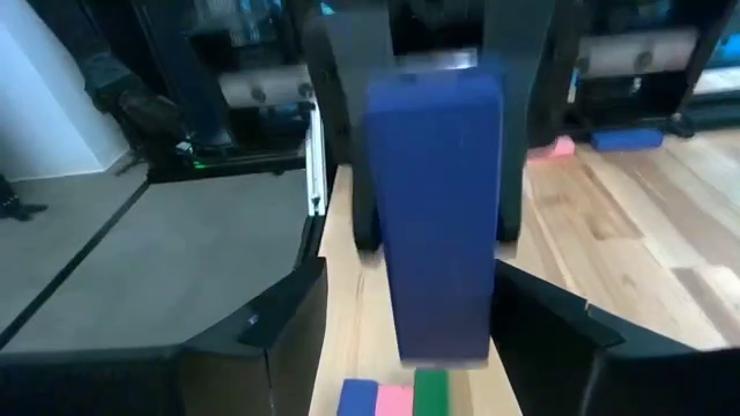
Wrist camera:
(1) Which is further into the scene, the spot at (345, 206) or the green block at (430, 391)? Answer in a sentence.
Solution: Of the spot at (345, 206) and the green block at (430, 391), the camera is farther from the spot at (345, 206).
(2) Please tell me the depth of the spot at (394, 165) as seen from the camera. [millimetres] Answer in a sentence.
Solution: The spot at (394, 165) appears at a camera distance of 64 mm.
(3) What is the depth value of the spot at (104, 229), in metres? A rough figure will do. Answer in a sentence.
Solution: In camera coordinates, the spot at (104, 229) has a depth of 1.99 m.
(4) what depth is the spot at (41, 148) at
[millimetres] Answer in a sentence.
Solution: Along the camera's viewing axis, the spot at (41, 148) is 2417 mm out.
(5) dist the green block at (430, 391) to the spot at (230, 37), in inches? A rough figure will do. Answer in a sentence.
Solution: The straight-line distance between the green block at (430, 391) and the spot at (230, 37) is 9 in.
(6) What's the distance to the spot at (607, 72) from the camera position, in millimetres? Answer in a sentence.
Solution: In camera coordinates, the spot at (607, 72) has a depth of 139 mm.
